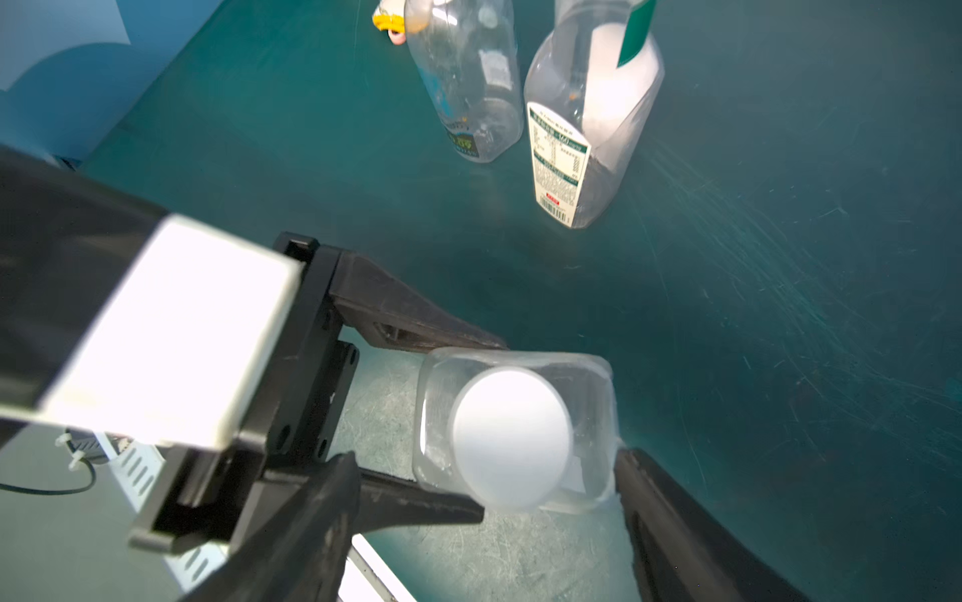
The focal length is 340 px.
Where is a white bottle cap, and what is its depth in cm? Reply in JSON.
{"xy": [512, 435], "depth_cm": 10.2}
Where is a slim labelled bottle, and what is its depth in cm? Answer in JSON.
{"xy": [462, 44], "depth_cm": 20.9}
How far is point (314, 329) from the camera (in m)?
0.124
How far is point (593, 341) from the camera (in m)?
0.267
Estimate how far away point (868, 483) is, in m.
0.220
